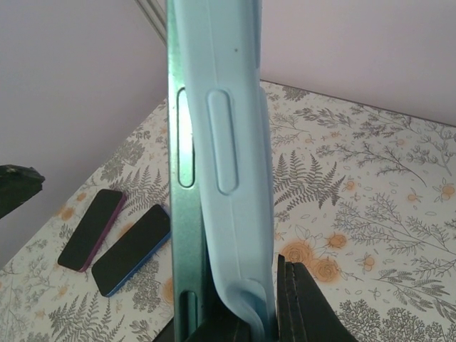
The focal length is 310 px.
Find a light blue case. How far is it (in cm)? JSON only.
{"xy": [218, 23], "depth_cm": 4.8}
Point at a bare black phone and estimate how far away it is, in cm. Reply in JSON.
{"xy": [94, 226], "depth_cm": 53.1}
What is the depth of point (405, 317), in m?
0.313
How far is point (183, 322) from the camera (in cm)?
6.8
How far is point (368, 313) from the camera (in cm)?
32.6
